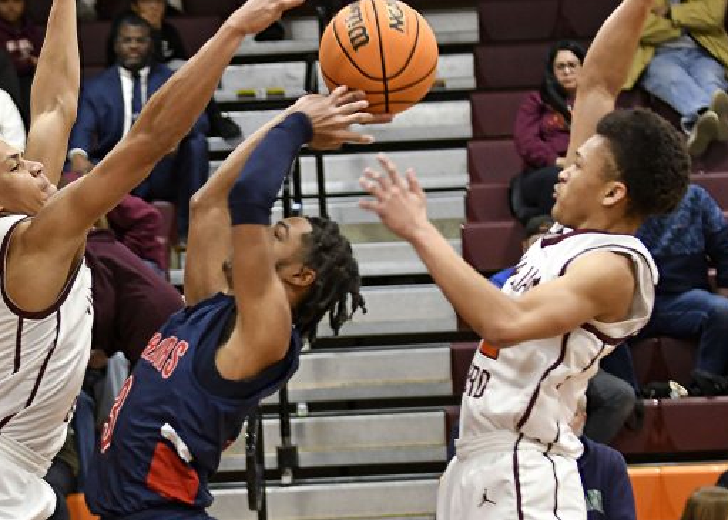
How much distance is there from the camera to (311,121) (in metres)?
8.53

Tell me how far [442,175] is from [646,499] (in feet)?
14.7

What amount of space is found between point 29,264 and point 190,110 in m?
0.57

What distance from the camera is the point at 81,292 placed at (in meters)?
9.21

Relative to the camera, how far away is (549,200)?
17.7m

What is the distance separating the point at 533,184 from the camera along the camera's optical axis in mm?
17986

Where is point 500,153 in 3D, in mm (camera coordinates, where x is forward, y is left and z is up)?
(19985, -742, 580)

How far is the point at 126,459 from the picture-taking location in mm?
8719

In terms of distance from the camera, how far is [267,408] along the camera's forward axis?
56.2 feet

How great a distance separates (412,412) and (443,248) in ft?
29.3

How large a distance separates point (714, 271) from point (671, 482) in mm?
2106

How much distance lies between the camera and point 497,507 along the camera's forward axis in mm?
8472

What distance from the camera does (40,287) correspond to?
28.9 ft

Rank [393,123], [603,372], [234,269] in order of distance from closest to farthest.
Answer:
[234,269] < [603,372] < [393,123]

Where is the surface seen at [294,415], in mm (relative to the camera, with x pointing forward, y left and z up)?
(17149, 326, -725)

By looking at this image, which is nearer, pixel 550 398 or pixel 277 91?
pixel 550 398

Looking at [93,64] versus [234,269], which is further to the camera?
[93,64]

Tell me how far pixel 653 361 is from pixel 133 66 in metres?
3.33

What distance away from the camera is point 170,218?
18.4 meters

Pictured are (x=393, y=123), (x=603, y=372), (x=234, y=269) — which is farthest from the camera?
(x=393, y=123)

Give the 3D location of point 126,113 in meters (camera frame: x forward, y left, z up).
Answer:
(18.41, 1.19, 0.74)

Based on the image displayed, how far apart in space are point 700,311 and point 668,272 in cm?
28

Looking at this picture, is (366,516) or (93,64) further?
(93,64)
